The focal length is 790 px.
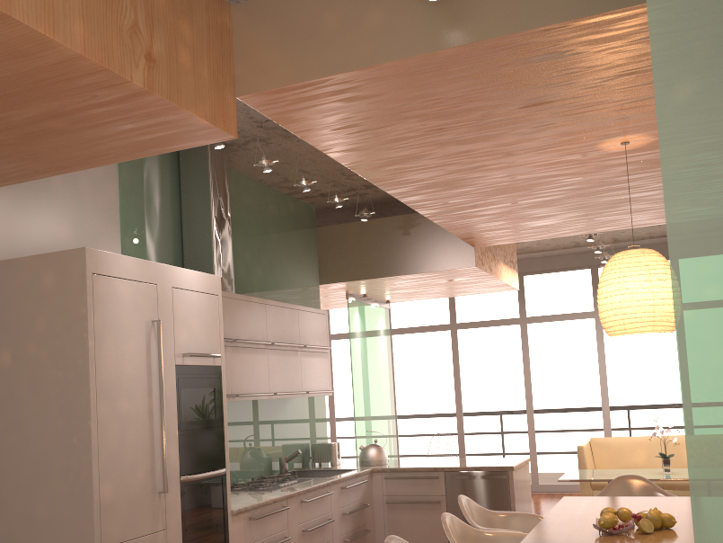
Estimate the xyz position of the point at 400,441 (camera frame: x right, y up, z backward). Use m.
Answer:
(0.58, -2.58, -11.87)

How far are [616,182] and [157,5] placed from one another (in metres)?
3.36

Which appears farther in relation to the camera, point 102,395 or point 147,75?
point 102,395

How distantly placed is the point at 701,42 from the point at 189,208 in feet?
14.2

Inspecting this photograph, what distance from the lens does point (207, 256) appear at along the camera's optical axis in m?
5.49

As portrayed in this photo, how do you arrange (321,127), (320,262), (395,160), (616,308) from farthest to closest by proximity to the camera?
(320,262) > (395,160) > (616,308) > (321,127)

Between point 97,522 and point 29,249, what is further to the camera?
point 29,249

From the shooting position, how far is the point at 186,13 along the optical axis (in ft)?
10.1

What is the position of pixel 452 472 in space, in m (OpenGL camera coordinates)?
(0.74, -1.63, -6.39)

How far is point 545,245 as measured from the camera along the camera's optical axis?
10986 mm

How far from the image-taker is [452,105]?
3631mm

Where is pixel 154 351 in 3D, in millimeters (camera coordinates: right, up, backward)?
(-1062, -412, -4014)

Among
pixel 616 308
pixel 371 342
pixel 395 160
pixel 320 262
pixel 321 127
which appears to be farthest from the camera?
pixel 371 342

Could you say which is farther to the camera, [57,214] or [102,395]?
[57,214]

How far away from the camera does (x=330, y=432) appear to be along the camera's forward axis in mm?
12302

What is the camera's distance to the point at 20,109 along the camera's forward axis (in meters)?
2.85

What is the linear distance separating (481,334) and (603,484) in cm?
317

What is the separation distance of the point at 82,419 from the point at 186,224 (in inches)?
90.3

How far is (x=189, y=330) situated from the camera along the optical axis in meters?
4.33

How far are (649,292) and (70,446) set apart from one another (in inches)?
115

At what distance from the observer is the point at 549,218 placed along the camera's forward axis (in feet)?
20.4

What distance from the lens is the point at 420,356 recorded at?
469 inches

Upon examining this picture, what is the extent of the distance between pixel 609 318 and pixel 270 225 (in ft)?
11.7
